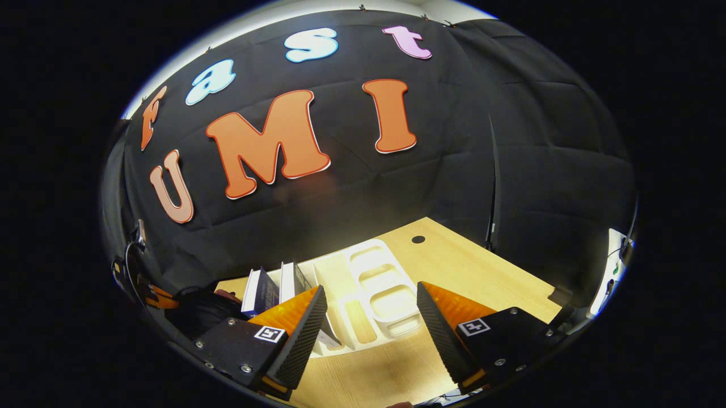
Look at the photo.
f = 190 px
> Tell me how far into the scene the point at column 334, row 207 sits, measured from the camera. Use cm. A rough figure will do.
61 cm
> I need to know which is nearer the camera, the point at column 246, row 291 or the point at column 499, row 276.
The point at column 246, row 291
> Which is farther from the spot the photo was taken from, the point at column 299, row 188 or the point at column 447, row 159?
The point at column 447, row 159
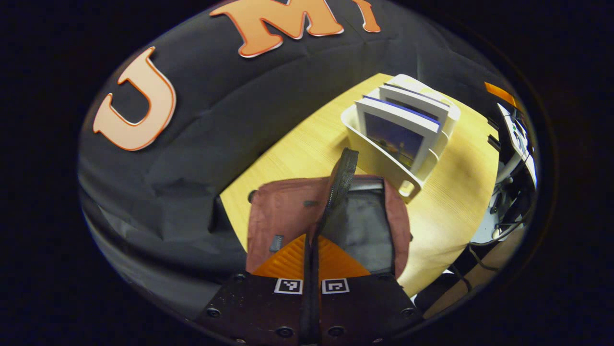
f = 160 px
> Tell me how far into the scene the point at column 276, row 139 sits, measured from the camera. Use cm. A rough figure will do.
60 cm
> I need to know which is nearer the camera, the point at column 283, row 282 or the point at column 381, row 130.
The point at column 283, row 282
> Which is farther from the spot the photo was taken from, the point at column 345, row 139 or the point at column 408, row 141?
The point at column 345, row 139
